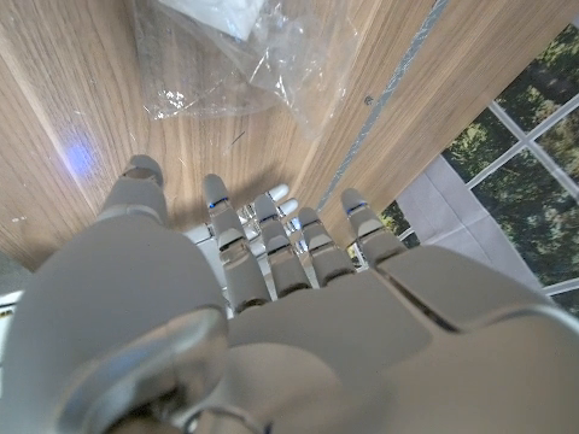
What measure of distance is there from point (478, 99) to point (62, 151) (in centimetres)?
57.1

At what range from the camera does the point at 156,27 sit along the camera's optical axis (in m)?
0.181

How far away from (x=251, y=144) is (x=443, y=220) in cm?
48.5

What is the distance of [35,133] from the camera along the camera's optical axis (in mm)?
194

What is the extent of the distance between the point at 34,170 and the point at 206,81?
0.564ft

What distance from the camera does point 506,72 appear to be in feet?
1.452

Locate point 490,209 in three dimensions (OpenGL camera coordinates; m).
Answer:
(0.361, 0.012, -0.538)

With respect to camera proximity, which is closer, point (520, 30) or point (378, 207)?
point (520, 30)

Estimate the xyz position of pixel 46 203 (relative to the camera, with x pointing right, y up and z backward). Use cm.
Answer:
(-25.1, 1.3, -25.0)

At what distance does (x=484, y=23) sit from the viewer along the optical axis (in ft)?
1.093

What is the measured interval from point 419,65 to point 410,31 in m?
0.057

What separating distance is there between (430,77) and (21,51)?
411 millimetres

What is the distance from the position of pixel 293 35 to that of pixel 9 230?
34.1 centimetres

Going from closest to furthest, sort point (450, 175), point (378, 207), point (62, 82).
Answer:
1. point (62, 82)
2. point (450, 175)
3. point (378, 207)

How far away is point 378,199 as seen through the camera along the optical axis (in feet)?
2.146

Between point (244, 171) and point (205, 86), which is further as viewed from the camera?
point (244, 171)

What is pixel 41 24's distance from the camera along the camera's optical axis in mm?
150

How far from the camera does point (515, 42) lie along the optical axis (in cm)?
38.9

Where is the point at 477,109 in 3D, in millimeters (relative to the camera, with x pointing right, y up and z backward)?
(312, 167, -499)

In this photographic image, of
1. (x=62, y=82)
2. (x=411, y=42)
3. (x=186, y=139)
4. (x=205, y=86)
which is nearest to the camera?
(x=62, y=82)

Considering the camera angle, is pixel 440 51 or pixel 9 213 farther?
pixel 440 51

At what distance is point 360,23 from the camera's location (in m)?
0.257

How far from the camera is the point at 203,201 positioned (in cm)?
36.7
